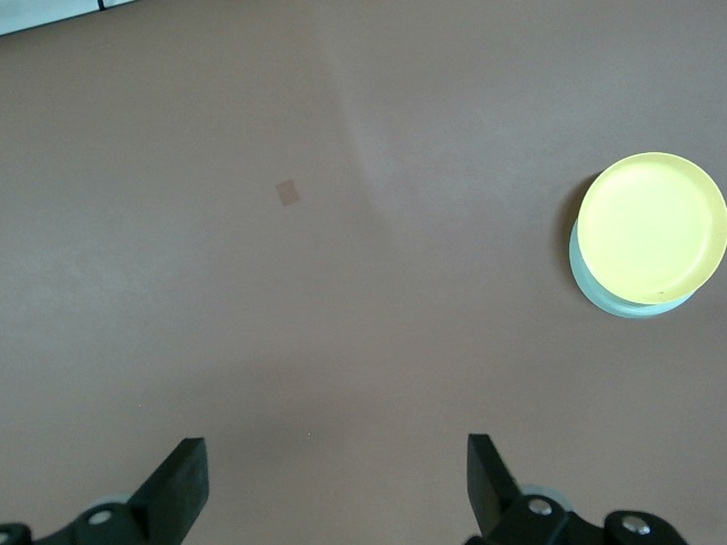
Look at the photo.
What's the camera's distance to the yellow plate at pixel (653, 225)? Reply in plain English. The camera sees the yellow plate at pixel (653, 225) at a depth of 540 mm.
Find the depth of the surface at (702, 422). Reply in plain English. Measured from the camera, the surface at (702, 422) is 579 mm away.
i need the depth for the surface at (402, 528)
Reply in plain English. The surface at (402, 528) sits 589 mm from the camera.
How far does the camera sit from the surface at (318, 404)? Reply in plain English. From where the picture was taken, the surface at (318, 404) is about 581 mm away.
